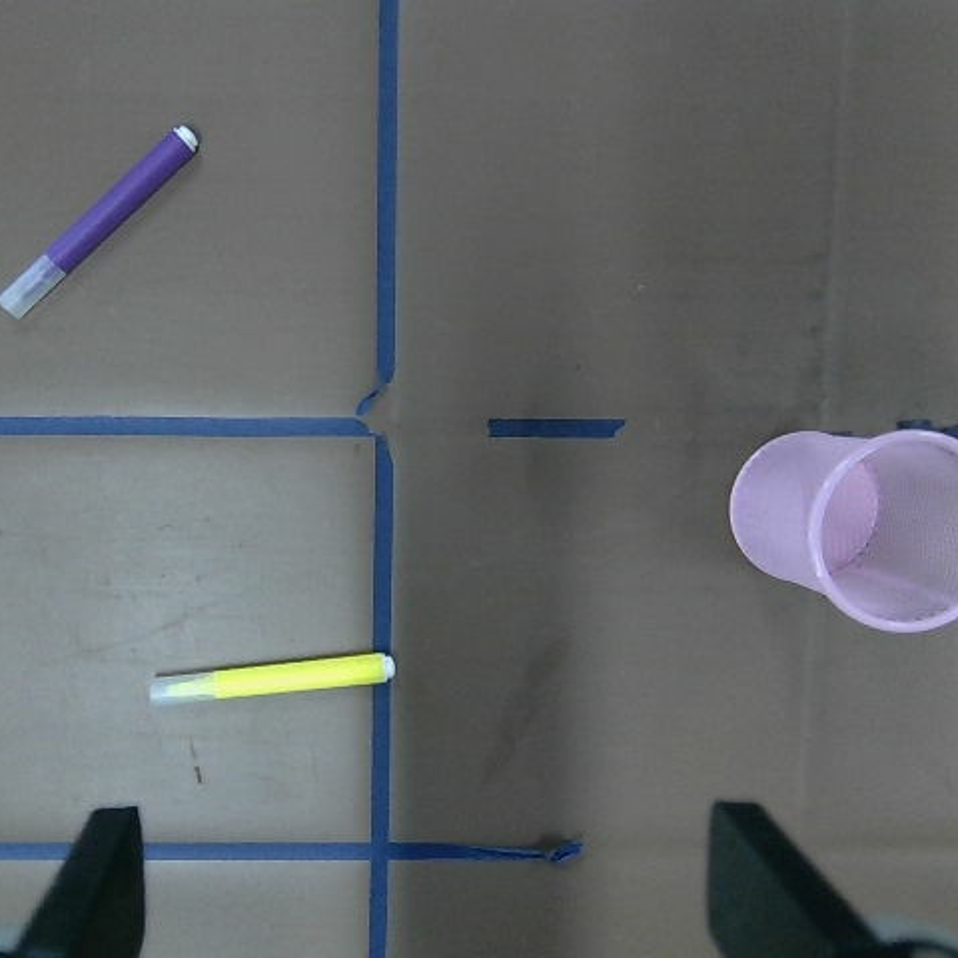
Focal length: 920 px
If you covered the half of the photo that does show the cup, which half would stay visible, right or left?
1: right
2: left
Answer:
2
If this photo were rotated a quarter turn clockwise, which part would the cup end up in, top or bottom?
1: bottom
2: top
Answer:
1
